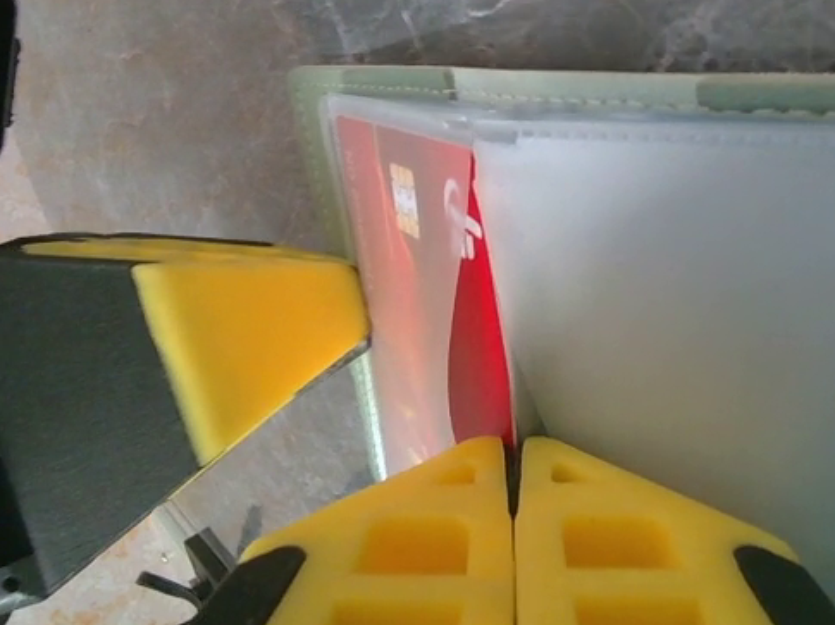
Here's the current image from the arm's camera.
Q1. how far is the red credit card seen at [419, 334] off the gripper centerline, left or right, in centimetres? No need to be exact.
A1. left by 2 centimetres

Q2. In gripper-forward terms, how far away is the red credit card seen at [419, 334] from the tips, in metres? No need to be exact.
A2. 0.03 metres

